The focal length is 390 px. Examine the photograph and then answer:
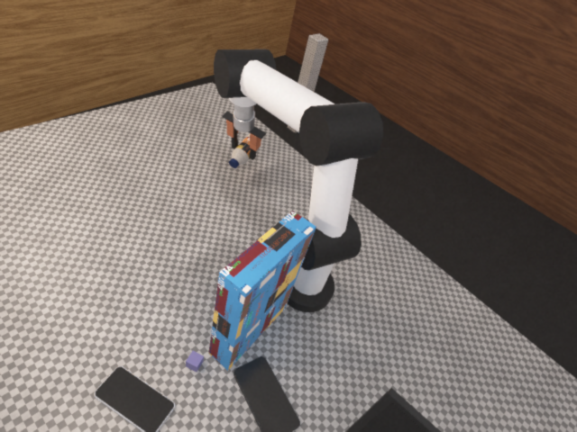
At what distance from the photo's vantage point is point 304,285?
94.1 centimetres

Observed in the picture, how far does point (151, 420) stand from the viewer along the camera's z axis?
734 millimetres

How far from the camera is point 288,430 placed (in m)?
0.770

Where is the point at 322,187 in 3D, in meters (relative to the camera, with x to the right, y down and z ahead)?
(0.066, -0.056, 0.774)

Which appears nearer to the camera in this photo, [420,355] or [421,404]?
[421,404]

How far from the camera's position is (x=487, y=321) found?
1063 millimetres

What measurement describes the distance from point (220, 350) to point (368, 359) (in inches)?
13.76

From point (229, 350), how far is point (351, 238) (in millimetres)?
339

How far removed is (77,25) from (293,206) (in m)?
2.039

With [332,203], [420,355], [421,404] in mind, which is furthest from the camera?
[420,355]

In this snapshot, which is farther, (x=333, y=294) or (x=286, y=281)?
(x=333, y=294)

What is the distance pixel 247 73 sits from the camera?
2.889 ft

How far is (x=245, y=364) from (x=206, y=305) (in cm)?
17.2

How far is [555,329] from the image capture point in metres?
2.241

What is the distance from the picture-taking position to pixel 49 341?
2.627 ft

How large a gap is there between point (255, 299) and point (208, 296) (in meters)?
0.296

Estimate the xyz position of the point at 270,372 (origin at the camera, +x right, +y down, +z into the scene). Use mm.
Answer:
(-39, 334, 841)

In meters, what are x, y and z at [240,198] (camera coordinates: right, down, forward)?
(-0.146, -0.053, 1.194)

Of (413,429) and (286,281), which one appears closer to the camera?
(413,429)

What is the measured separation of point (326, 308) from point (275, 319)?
0.453 ft

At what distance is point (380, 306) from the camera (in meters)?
1.026

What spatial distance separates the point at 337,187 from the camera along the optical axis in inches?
30.10

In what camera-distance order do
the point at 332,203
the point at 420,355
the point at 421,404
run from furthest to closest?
the point at 420,355 → the point at 421,404 → the point at 332,203
